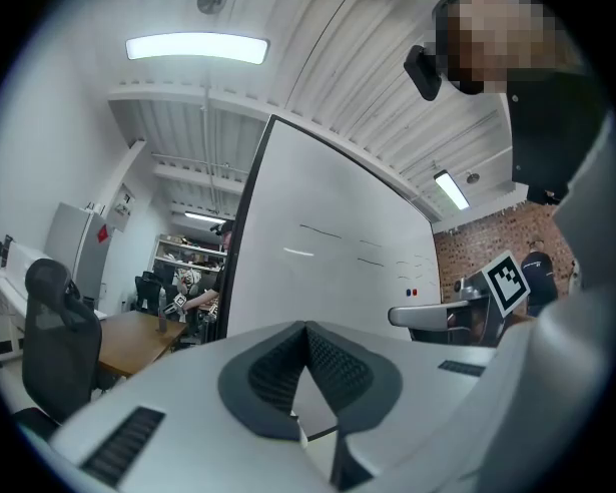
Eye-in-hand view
1. At what distance from the camera does the whiteboard located at x=324, y=259 appear? Tell me briefly.
Roughly 0.36 meters from the viewpoint.
2. What depth does the camera see the spot at pixel x=353, y=123 at? Tell me briefly.
1.43 meters from the camera.
3. Of the spot at pixel x=206, y=167 and the spot at pixel x=365, y=154, is the latter farther from the camera? (Y/N)
N
4. Checking: how far is the spot at pixel x=421, y=232 from my camera right now? Tell me briefly.
0.80 meters from the camera.
5. Along the viewing direction, how far away is the spot at pixel x=443, y=203? Answer in a sentence.
Its depth is about 2.59 meters.
